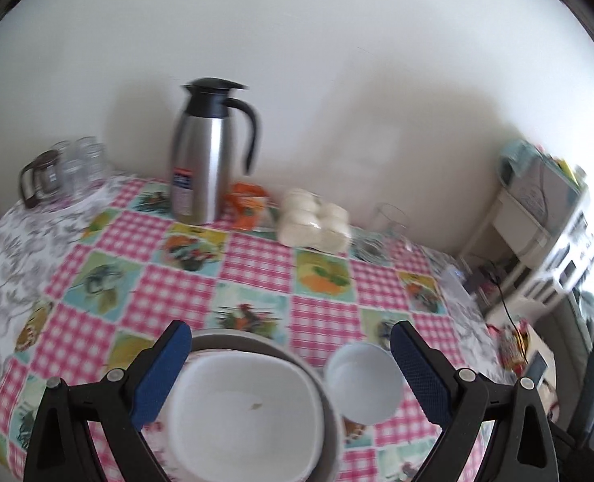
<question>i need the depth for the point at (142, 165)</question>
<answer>54 cm</answer>
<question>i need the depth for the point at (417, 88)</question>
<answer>44 cm</answer>
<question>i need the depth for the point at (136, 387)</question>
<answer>6 cm</answer>
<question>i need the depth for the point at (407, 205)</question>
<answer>64 cm</answer>
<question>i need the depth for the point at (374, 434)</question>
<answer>25 cm</answer>
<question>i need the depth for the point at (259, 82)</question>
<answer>45 cm</answer>
